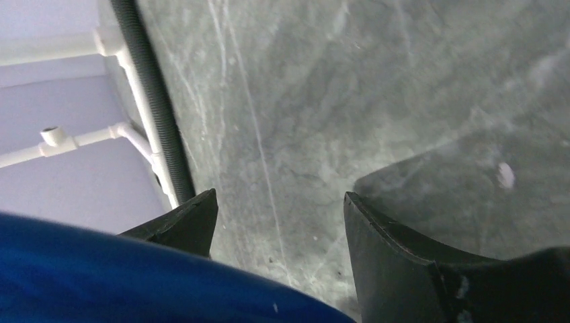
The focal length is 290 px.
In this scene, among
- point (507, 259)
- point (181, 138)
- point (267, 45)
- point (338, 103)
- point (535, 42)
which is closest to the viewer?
point (535, 42)

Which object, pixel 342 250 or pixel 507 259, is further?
pixel 342 250

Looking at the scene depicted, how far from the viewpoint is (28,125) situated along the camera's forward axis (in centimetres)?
71.6

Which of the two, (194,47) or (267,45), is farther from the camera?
(194,47)

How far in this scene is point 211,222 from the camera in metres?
0.138

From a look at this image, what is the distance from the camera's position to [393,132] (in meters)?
0.120

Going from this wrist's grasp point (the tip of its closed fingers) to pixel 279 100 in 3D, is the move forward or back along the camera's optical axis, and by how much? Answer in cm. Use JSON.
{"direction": "forward", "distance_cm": 2.8}

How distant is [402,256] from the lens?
69mm

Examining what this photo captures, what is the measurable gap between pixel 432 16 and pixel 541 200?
66 mm

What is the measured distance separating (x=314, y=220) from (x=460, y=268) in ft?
0.495

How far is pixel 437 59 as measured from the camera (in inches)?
3.80

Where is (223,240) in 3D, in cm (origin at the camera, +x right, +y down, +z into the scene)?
(-9.1, 11.0, 39.8)

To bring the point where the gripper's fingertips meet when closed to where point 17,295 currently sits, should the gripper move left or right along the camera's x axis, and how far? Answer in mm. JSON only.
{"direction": "left", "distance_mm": 37}

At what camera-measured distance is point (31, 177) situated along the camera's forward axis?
69.6cm

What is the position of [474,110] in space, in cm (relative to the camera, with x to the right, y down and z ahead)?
(5.9, -1.6, 9.3)

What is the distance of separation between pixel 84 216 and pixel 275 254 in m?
0.693

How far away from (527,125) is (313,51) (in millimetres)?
91

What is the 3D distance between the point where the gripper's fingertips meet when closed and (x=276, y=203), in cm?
8.1

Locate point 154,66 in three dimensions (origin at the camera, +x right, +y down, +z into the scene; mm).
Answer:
(-166, -113, 354)

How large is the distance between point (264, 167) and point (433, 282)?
17.7 centimetres

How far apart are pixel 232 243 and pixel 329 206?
22.8cm

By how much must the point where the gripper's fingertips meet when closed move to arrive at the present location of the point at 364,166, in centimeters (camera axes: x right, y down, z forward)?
(4.1, -1.6, -0.9)

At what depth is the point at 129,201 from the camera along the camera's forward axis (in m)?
0.787

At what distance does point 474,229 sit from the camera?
0.349 ft

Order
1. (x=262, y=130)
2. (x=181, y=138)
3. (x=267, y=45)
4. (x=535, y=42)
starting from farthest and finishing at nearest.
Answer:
(x=181, y=138)
(x=262, y=130)
(x=267, y=45)
(x=535, y=42)

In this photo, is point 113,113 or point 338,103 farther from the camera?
point 113,113

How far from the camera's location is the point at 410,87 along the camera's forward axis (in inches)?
4.23
